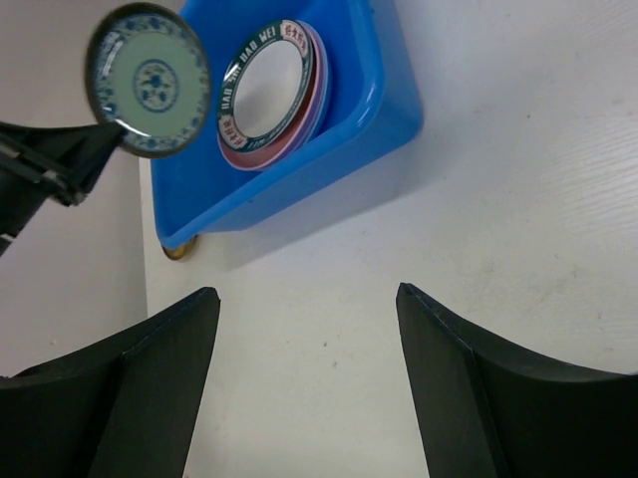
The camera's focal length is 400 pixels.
1. Depth to the point at column 97, row 300, please. I need it in cm. Number only.
86.4
2. What's the additional depth of the point at column 205, row 199 compared with the point at column 78, row 173 in cm? Number only.
19.9
3. How much distance separates the camera from the point at column 478, row 92 in cm? Number only.
36.4
4. What's the z-distance of the point at column 448, row 314 from the camera in cm? Number only.
10.8
5. The point at column 64, row 315 closer than the point at column 159, row 26?
no
6. Now find how far the point at column 78, row 173 is from the point at column 448, row 314. I need it in cm. Number only.
40.3
7. I'd like to know the distance between the point at column 97, row 300 and the point at column 159, row 26. I need it in cm. Number only.
67.0
